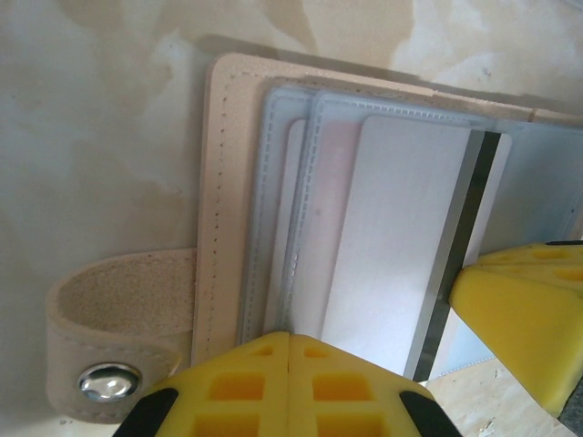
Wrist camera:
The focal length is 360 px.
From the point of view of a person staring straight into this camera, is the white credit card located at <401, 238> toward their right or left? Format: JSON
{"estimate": "left"}
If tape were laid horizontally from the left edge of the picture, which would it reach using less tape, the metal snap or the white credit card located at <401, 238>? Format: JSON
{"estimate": "the metal snap"}
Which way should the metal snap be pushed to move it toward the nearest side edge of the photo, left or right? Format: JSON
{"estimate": "left"}
